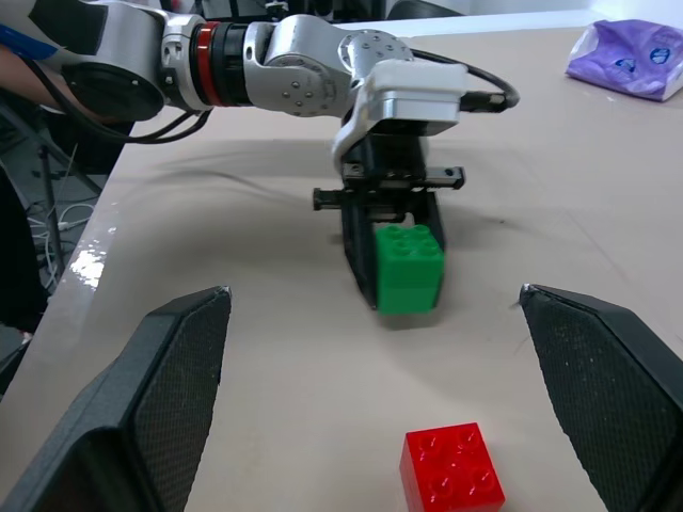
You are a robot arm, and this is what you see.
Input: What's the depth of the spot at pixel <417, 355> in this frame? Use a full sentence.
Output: Judging by eye, the spot at pixel <417, 355> is 230 mm from the camera.
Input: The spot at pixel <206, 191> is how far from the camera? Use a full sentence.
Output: The camera sees the spot at pixel <206, 191> at a depth of 368 mm.
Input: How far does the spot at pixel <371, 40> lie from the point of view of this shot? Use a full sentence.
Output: The camera sees the spot at pixel <371, 40> at a depth of 279 mm.
